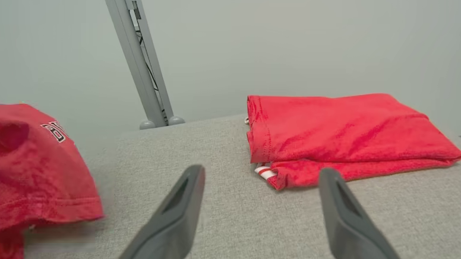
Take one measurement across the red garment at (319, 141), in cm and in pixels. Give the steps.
Actual span ~ 20.5 cm
Edges: (249, 143), (448, 140)
Span in the image = sqrt((448 - 249)**2 + (143 - 140)**2) = 199 px
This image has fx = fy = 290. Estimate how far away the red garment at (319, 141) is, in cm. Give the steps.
Distance = focal length * actual span / span in the image = 290 * 20.5 / 199 = 29.9 cm
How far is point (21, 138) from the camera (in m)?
0.20
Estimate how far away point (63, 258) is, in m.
0.23
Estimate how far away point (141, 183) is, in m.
0.30
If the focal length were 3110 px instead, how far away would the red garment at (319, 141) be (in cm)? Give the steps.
Distance = focal length * actual span / span in the image = 3110 * 20.5 / 199 = 320.4 cm
